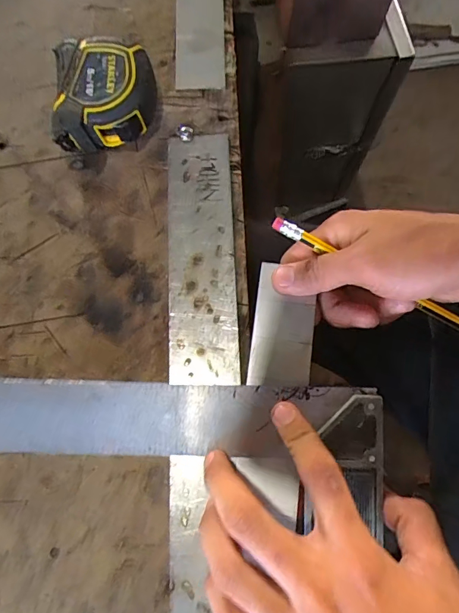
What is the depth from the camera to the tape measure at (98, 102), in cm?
30.3
